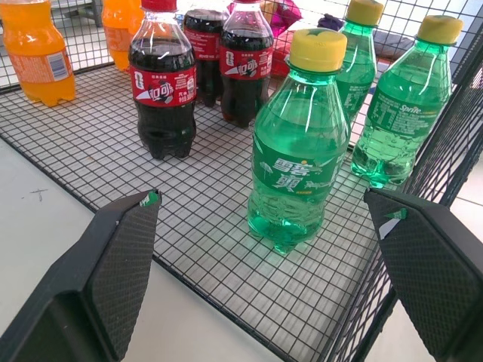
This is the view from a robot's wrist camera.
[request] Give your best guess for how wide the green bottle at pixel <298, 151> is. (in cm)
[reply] 6
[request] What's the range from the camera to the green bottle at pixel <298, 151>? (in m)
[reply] 0.18
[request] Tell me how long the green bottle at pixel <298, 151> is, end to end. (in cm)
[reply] 16
